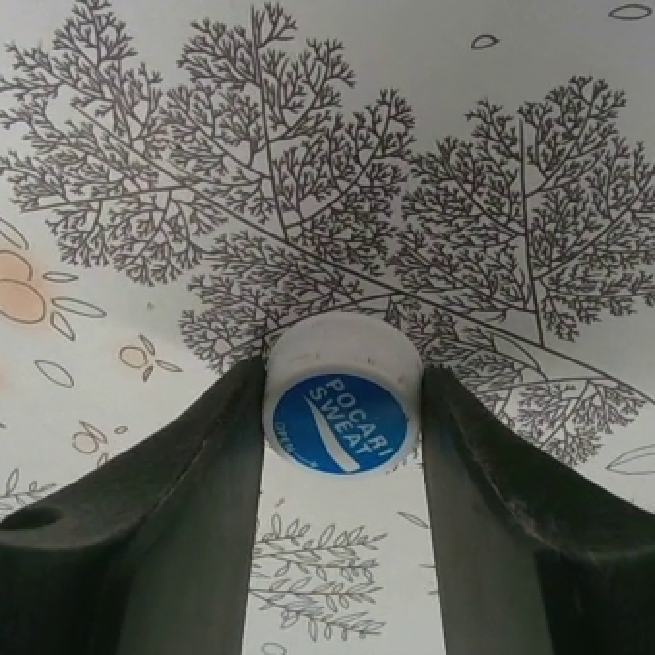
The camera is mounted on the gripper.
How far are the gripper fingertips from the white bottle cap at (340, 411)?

1.4 centimetres

